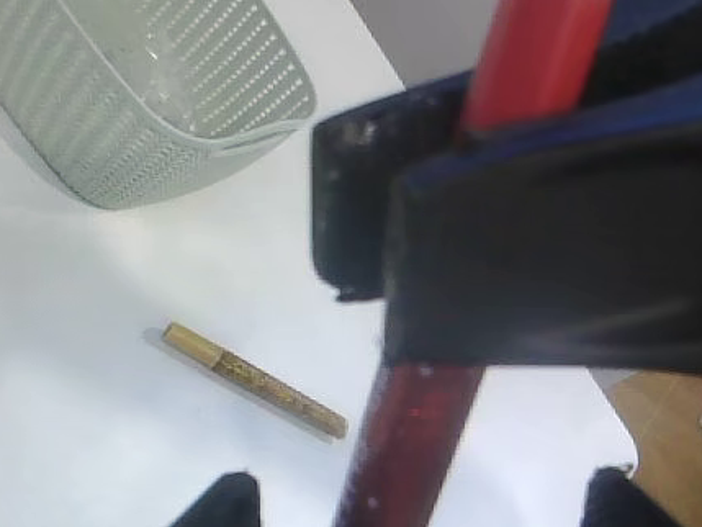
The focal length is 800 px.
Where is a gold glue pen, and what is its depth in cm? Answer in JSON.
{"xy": [234, 369], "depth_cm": 45.4}
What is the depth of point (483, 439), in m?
0.607
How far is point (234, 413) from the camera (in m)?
0.453
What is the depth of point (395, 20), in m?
1.006
